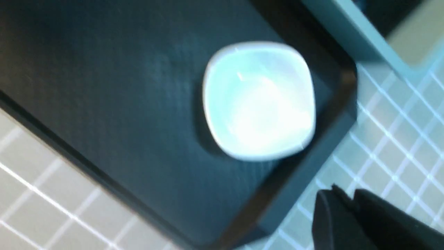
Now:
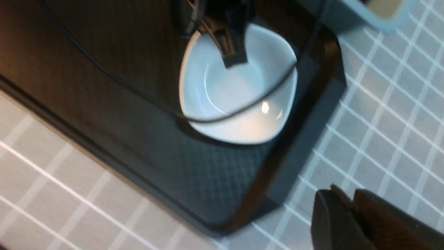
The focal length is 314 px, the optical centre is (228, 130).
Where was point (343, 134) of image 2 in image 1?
[344, 162]
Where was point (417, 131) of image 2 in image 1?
[416, 164]
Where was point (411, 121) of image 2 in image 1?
[413, 152]
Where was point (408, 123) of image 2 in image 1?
[409, 153]
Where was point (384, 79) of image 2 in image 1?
[394, 109]
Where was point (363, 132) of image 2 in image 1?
[362, 161]
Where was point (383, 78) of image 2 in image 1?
[393, 108]
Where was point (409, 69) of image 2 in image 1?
[420, 98]
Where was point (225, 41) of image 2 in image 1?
moved
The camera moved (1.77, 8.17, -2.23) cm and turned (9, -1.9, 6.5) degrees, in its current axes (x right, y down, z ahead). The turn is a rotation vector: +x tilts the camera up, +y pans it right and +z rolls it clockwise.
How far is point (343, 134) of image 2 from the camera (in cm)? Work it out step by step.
Same point in image 1: (344, 162)
Lens distortion: small
With the camera's turn undone = (344, 162) rotated by (-9, 1.9, -6.5) degrees = (365, 199)
Parallax in y = 199 − 134 = 65 px
Pixels from centre = 199 − 130 = 69 px
Depth = (focal length × move down − pixels from centre × move ahead) / parallax = (314 × 8.17 − 69 × (-2.23)) / 65 = (2565.38 − (-153.87)) / 65 = 2719.25 / 65 = 41.8 cm
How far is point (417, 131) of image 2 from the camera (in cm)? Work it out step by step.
Same point in image 1: (416, 164)
Lens distortion: small
With the camera's turn undone = (416, 164) rotated by (-9, 1.9, -6.5) degrees = (441, 193)
Parallax in y = 193 − 131 = 62 px
Pixels from centre = 193 − 130 = 63 px
Depth = (focal length × move down − pixels from centre × move ahead) / parallax = (314 × 8.17 − 63 × (-2.23)) / 62 = (2565.38 − (-140.49)) / 62 = 2705.87 / 62 = 43.6 cm
